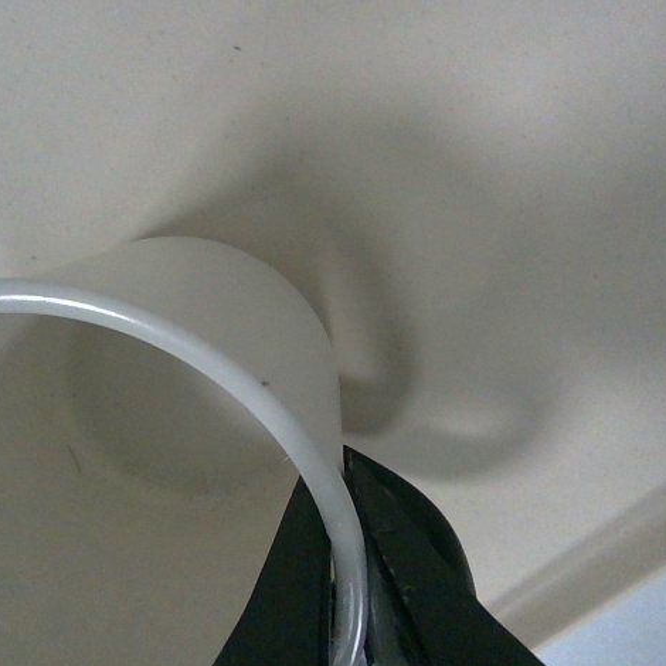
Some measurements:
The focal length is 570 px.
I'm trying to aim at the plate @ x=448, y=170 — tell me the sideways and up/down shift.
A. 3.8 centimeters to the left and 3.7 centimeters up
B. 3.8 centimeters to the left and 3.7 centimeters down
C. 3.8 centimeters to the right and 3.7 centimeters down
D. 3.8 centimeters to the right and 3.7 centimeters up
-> D
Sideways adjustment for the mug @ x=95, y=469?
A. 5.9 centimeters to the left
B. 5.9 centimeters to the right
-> A
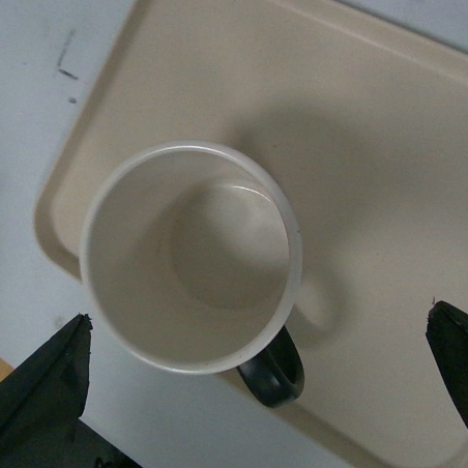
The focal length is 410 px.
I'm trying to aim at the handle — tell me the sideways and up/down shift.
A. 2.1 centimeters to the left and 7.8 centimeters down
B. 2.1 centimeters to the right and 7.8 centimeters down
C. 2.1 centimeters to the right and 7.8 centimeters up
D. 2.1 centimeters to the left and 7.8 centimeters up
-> B
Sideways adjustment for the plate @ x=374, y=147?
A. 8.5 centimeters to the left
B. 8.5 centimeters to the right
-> B
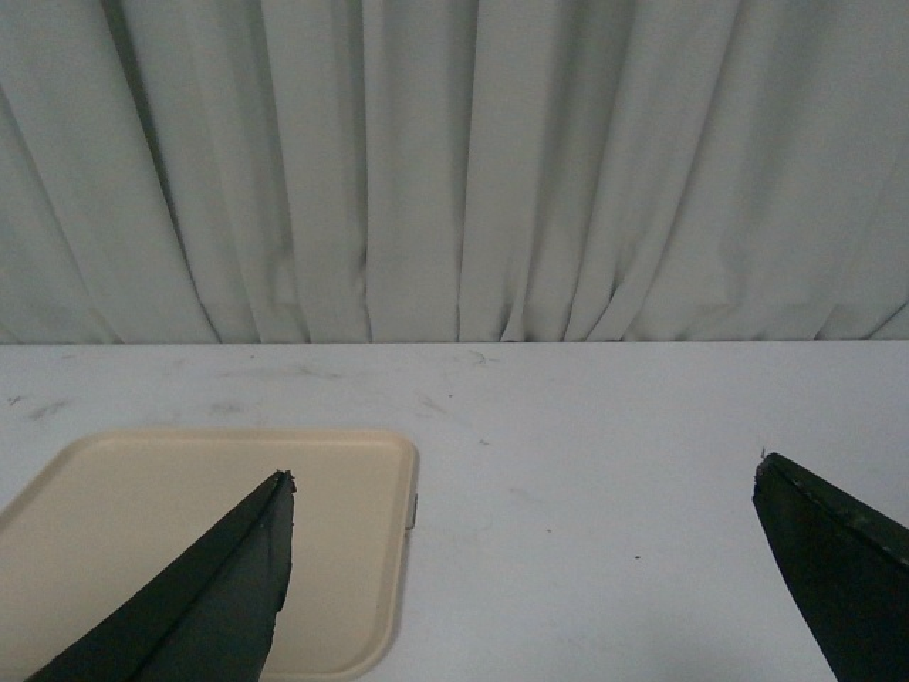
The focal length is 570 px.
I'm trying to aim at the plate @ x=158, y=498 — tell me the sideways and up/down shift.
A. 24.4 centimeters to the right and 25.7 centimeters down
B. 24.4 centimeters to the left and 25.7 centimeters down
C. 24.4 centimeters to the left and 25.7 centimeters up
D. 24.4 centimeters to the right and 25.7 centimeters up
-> B
